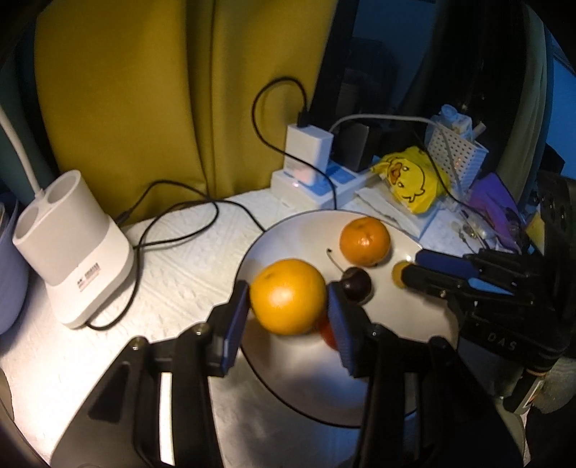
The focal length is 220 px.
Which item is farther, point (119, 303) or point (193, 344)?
point (119, 303)

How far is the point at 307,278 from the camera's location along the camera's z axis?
0.119 metres

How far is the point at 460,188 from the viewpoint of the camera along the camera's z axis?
299 millimetres

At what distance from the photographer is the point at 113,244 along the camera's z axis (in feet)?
0.480

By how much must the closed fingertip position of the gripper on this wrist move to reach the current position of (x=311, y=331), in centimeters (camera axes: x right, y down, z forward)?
(1.7, 3.3, 1.0)

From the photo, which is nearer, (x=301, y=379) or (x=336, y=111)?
(x=301, y=379)

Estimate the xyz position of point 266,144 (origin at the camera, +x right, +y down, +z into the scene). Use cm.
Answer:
(-1.8, -8.4, 19.6)

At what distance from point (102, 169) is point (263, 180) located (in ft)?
0.587

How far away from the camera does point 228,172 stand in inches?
8.87

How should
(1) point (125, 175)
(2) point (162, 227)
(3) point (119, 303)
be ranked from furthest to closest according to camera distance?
(2) point (162, 227), (1) point (125, 175), (3) point (119, 303)

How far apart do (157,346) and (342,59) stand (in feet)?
1.168

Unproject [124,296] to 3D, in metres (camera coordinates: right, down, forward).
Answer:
(-0.131, 0.052, 0.138)

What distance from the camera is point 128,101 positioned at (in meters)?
0.113

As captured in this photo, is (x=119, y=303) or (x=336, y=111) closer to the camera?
(x=119, y=303)

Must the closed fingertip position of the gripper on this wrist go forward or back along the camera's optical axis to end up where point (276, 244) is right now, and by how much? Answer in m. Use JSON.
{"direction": "forward", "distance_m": 0.041}

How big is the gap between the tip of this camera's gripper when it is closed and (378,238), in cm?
8.7

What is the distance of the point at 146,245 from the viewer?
0.173 m

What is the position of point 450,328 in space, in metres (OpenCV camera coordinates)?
(0.131, 0.077, 0.128)

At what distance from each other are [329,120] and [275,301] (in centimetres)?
26.8

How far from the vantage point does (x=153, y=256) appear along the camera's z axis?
172 mm

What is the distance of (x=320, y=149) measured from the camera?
0.204 m

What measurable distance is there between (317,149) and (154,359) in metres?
0.207

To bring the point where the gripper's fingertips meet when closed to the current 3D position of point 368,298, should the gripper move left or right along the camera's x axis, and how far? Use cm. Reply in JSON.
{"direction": "right", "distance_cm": 6.6}

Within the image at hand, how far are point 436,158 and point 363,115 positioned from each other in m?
0.224

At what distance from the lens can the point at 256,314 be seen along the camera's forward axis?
0.397ft

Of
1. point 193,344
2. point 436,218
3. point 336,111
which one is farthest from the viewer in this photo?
point 336,111

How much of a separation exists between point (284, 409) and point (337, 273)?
11.5 cm
